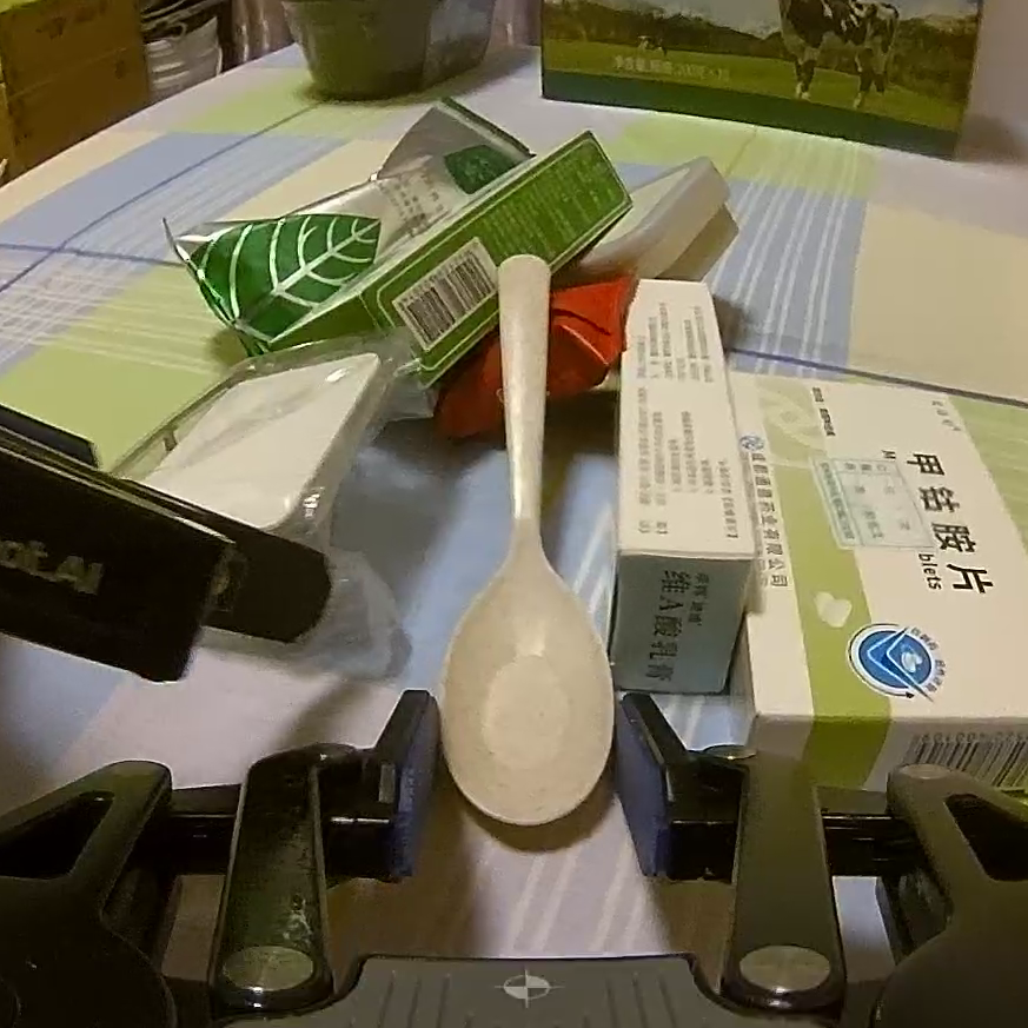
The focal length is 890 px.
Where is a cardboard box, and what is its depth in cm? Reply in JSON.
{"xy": [688, 542], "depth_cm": 15.7}
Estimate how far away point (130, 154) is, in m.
0.480
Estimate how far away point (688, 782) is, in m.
0.098
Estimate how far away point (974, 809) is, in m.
0.078
